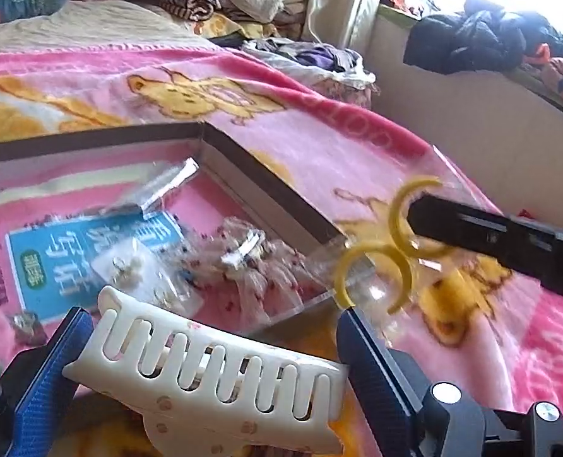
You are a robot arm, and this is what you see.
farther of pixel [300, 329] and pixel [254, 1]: Pixel [254, 1]
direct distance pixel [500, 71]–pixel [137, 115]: 1.5 m
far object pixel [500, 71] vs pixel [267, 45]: Pixel [267, 45]
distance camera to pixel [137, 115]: 0.4 m
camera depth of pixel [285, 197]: 0.3 m
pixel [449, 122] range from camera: 1.6 m
